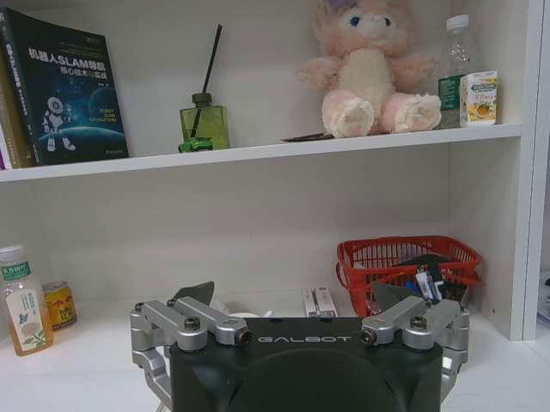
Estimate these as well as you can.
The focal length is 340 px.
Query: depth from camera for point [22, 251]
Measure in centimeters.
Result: 60.4 centimeters
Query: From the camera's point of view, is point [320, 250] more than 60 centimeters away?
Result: yep
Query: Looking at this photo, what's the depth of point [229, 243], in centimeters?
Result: 79.5 centimeters
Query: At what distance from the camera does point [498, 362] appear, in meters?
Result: 0.498 meters
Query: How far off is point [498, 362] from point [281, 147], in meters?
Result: 0.455 meters
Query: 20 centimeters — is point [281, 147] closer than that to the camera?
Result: nope
